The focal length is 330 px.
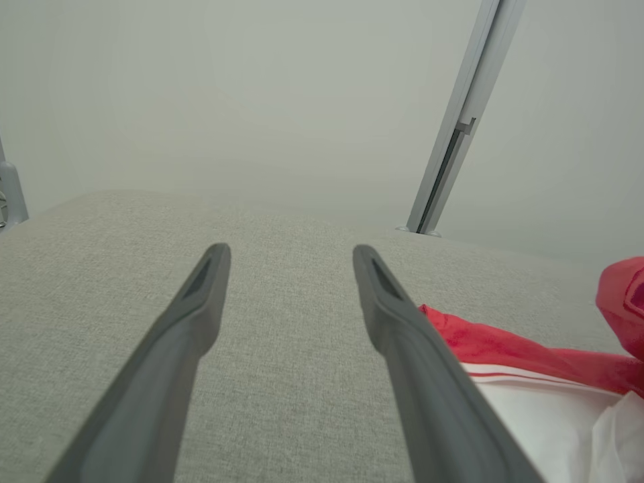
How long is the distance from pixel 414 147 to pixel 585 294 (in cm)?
42.1

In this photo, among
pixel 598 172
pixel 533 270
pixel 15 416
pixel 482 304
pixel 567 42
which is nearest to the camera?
pixel 15 416

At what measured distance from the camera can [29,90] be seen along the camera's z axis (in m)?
0.658

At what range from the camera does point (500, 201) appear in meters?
0.762

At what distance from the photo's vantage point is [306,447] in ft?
0.621

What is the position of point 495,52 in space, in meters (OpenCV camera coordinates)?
(0.325, -0.355, 0.614)

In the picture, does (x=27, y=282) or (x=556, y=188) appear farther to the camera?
(x=556, y=188)

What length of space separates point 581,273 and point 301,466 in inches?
17.63

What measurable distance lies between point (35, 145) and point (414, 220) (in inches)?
36.32

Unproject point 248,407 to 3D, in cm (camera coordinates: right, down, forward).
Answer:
(-4.5, 10.2, 20.2)

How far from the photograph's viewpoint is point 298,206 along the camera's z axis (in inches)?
30.26

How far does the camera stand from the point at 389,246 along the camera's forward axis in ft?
1.356

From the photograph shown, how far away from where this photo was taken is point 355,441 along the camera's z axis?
19.8 cm

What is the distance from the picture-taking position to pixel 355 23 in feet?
1.942

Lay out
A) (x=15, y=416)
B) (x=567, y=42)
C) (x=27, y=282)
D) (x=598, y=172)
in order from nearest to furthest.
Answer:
1. (x=15, y=416)
2. (x=27, y=282)
3. (x=567, y=42)
4. (x=598, y=172)

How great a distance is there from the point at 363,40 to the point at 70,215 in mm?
566

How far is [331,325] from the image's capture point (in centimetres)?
27.3

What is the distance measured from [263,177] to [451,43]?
45.8 cm

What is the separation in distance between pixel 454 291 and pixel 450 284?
0.012 meters

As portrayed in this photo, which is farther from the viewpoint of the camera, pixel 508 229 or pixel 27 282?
pixel 508 229

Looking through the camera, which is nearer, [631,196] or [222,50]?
[222,50]

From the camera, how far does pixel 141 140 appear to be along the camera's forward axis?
2.328ft

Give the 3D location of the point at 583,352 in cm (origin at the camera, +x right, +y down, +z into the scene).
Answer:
(20.8, 8.8, 26.9)
